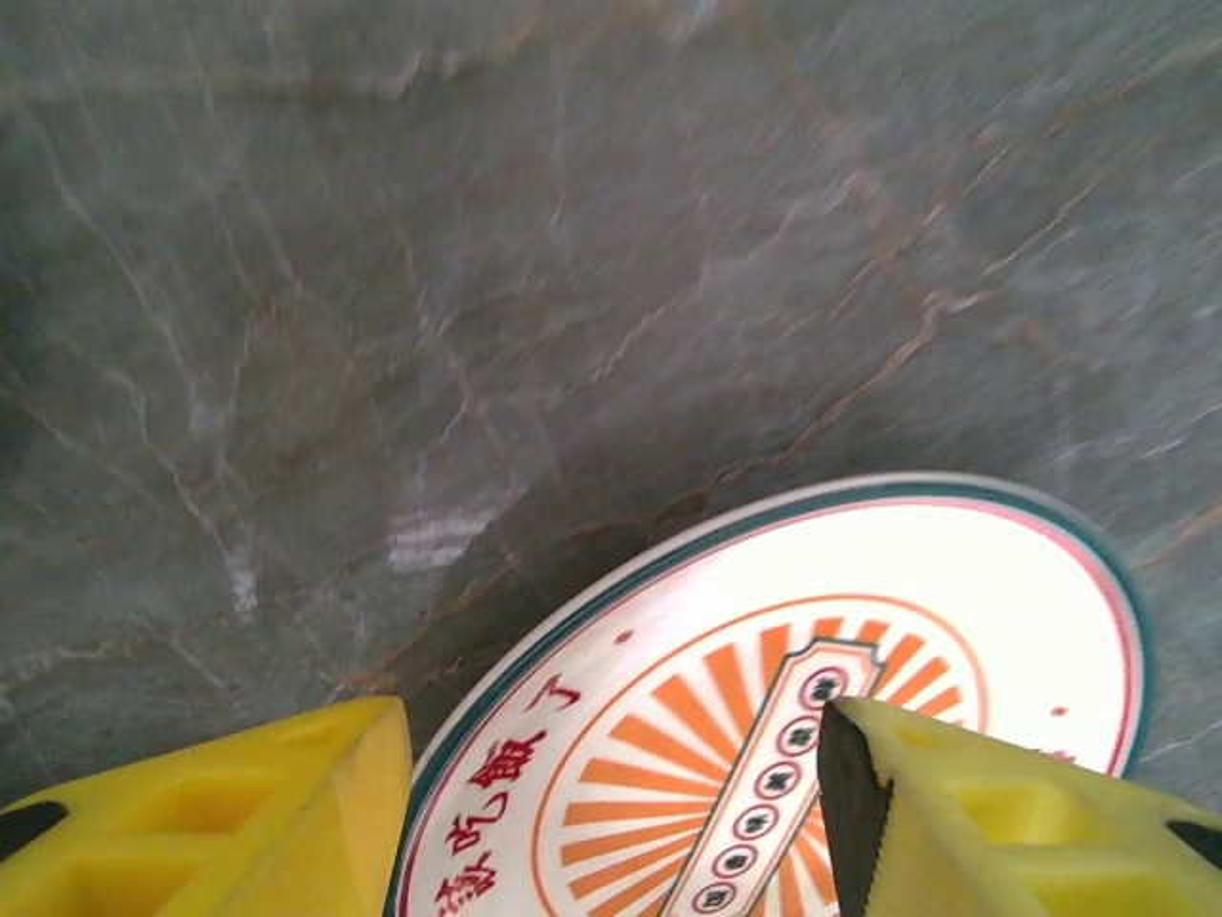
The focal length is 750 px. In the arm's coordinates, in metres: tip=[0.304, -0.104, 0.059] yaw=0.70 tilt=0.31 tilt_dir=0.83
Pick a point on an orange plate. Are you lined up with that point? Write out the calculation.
Orange plate: at (802, 688)
Going straight down, the gripper lands at: (559, 618)
Offset right in the picture ≈ 0.054 m
Offset up in the picture ≈ -0.039 m
Picture right, in the arm's axes = (cos(yaw), sin(yaw)) = (cos(0.70), sin(0.70)) = (0.765, 0.644)
Picture up, in the arm's axes = (-sin(yaw), cos(yaw)) = (-0.644, 0.765)
Move = offset right × picture right + offset up × picture up = 0.054 × (0.765, 0.644) + (-0.039) × (-0.644, 0.765) = (0.066, 0.005) m
Target = tip + move = (0.304, -0.104) + (0.066, 0.005) = (0.370, -0.099) m
Distance to move = √(0.066² + 0.005²) = 0.066 m
Lined up (within 0.02 m)? 0.066 ≥ 0.02, so no
